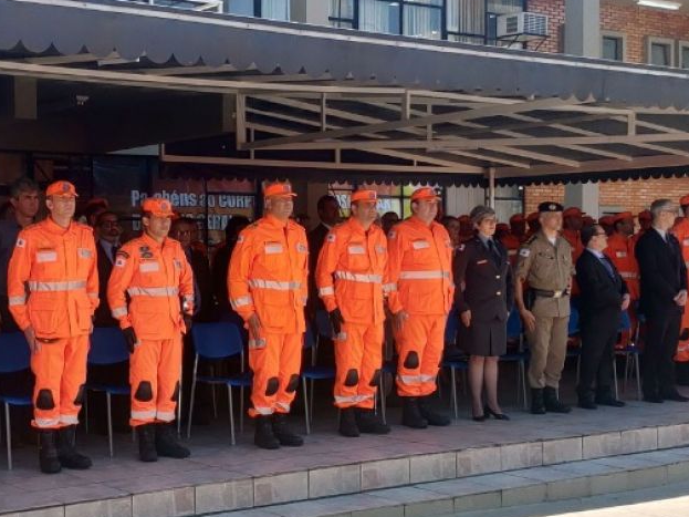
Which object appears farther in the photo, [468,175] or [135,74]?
[468,175]

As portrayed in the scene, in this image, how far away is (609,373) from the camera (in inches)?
489

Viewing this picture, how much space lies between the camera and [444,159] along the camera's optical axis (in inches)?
619

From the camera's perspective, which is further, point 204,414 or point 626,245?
point 626,245

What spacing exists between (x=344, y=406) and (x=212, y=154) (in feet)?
18.4

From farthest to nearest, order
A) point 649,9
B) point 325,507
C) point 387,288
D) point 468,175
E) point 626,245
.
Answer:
point 649,9
point 468,175
point 626,245
point 387,288
point 325,507

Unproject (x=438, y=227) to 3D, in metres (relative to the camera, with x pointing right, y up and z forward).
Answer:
(0.75, 0.25, 10.30)

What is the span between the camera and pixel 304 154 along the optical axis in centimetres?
1519

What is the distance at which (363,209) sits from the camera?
9627 millimetres

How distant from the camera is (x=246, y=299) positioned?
9077mm

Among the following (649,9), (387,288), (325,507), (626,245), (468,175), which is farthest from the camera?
(649,9)

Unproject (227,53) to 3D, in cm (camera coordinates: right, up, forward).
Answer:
(-69, 121, 754)

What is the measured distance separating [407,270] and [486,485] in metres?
2.03

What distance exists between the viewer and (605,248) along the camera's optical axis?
12.6 m

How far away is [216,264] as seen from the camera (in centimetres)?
1156

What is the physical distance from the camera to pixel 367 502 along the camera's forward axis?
27.2 ft

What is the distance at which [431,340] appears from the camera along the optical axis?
405 inches

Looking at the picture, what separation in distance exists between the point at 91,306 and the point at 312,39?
2231mm

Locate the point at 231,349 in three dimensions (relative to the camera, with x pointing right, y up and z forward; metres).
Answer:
(-0.86, -0.69, 9.70)

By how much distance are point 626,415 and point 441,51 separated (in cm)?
413

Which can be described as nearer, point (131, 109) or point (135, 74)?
point (135, 74)

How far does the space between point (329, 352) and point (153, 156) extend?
4961mm

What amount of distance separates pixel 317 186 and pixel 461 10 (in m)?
5.04
